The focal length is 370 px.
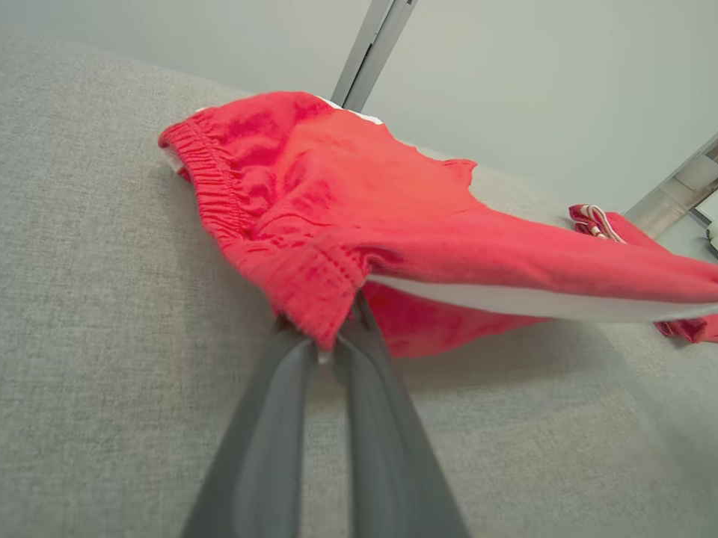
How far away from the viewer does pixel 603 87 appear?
0.894 meters

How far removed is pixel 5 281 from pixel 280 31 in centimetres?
65.1

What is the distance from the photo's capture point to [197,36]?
0.581m

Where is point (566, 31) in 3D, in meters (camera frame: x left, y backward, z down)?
(-0.425, -0.766, -0.487)

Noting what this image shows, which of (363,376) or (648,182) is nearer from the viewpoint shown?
(363,376)

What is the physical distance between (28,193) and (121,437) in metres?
0.129

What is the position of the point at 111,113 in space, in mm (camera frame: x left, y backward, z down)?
(167, -222, -106)

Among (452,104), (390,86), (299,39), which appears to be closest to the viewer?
(299,39)

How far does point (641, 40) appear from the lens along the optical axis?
2.708 ft

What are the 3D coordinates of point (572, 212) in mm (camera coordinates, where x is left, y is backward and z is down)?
(-265, -484, -71)

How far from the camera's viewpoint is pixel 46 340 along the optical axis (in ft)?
0.405

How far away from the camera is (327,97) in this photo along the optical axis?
2.404ft

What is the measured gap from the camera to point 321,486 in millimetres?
145

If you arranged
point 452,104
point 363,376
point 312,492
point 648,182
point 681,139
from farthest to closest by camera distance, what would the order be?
point 648,182 > point 681,139 > point 452,104 > point 312,492 > point 363,376

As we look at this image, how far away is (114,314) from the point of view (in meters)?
0.141

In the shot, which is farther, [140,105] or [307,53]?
[307,53]

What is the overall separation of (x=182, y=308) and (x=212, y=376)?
3.4 centimetres

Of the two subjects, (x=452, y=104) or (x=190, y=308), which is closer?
(x=190, y=308)

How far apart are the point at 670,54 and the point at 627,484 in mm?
1049

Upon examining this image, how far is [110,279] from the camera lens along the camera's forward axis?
0.149 metres

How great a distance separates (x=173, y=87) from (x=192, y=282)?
0.703 ft

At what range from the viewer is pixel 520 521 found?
18.1cm

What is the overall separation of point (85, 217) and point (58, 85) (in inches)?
5.43
